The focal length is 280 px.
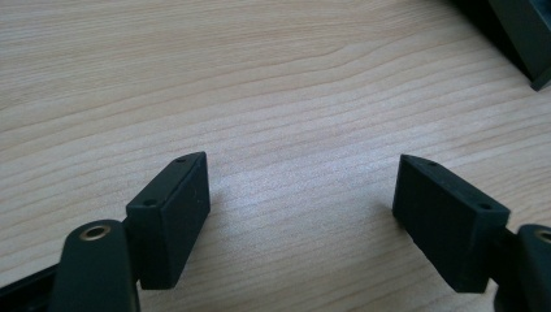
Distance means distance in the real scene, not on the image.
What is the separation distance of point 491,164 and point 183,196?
0.418 feet

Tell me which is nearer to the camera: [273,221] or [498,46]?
[273,221]

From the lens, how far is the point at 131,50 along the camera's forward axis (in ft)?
0.493

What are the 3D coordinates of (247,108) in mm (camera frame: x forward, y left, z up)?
(134, 13, 23)

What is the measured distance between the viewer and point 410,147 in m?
0.125

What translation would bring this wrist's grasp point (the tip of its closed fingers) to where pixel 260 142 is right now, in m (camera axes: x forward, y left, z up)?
(0.012, 0.016, 0.014)

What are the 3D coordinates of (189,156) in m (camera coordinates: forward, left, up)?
(0.088, 0.027, 0.000)

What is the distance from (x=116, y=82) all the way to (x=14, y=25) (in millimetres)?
77

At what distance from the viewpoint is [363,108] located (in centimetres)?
13.5

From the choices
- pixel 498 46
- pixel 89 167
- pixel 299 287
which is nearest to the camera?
pixel 299 287

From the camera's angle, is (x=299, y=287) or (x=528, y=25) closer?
(x=299, y=287)

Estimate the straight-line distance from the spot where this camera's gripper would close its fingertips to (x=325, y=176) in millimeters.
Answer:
12

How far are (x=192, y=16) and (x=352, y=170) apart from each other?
12.7cm

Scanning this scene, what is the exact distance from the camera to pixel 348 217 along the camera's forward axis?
11.0cm

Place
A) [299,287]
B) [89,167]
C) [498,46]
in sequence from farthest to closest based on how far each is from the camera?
[498,46] → [89,167] → [299,287]

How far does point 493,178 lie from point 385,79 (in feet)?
0.215

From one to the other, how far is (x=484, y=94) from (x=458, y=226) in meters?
0.107

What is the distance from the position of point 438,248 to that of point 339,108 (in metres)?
0.078

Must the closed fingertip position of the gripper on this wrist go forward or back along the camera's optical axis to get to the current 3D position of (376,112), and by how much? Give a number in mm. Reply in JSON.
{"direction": "forward", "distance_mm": 21}

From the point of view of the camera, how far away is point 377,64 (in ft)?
0.488

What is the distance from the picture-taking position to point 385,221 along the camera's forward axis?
11.0 cm

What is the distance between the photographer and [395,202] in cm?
10.5

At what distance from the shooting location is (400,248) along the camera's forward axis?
10.5 centimetres

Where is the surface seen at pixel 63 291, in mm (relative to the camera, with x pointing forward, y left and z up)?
(48, 37, -23)

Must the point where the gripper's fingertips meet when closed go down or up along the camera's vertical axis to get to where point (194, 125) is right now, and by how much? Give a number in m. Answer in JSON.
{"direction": "up", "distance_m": 0.022}

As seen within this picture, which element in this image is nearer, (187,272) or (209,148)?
(187,272)

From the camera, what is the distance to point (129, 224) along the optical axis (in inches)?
2.50
